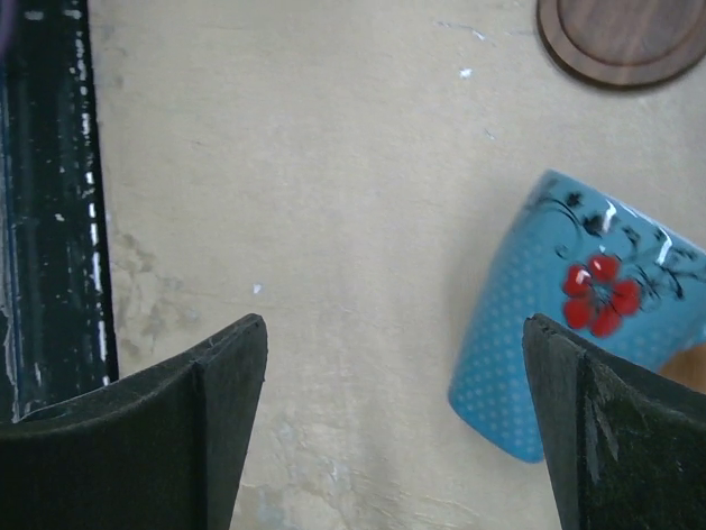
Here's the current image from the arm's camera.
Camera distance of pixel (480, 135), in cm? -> Along the camera's viewing axis, pixel (480, 135) is 25.3 centimeters out.
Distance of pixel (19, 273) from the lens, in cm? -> The camera is separated from pixel (19, 273) by 32.6 centimeters.
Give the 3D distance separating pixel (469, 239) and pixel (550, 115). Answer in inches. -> Between pixel (469, 239) and pixel (550, 115), the distance is 3.0 inches.
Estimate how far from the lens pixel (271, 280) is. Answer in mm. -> Seen from the camera, pixel (271, 280) lies at a depth of 282 millimeters.
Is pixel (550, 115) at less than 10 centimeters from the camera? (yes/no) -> no
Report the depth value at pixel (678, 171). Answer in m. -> In camera coordinates, pixel (678, 171) has a depth of 0.223 meters.
